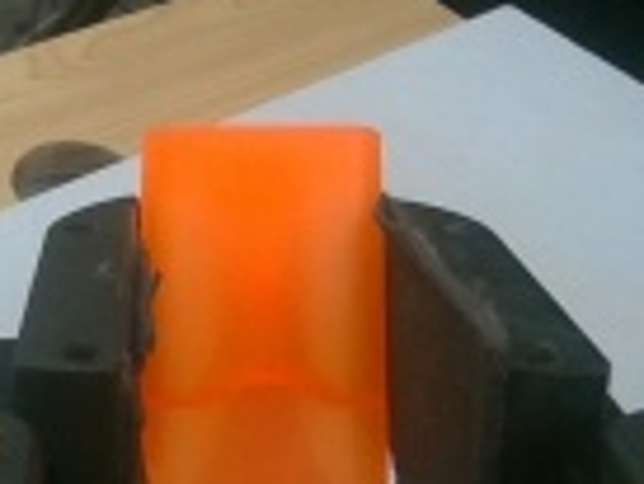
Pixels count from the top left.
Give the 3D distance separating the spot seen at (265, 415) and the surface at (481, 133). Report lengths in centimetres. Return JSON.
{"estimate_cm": 35}
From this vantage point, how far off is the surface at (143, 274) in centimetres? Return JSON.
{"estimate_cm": 10}
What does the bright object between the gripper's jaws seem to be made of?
It seems to be made of smooth, slightly translucent plastic.
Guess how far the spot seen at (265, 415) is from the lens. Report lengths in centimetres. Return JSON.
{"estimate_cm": 10}
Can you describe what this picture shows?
It shows a close-up of a dark two-jaw gripper with a bright orange, plastic-looking object between its jaws, above a white sheet on a light wood-look table.
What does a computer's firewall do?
It monitors network traffic and blocks connections that its rules don't allow.
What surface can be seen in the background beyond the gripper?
A light wood-look tabletop, partly covered by a white sheet, can be seen.
